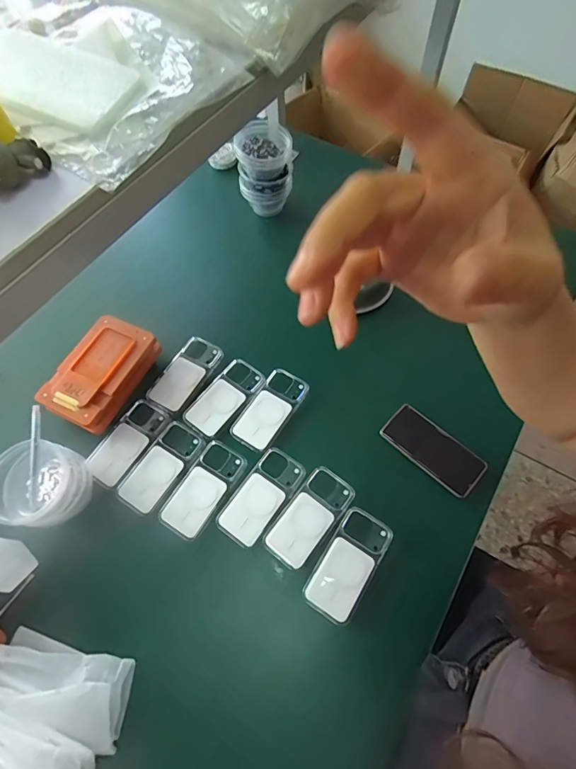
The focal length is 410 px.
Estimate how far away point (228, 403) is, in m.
0.715
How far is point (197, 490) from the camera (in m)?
0.645
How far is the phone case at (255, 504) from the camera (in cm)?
64.3
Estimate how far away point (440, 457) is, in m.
0.666
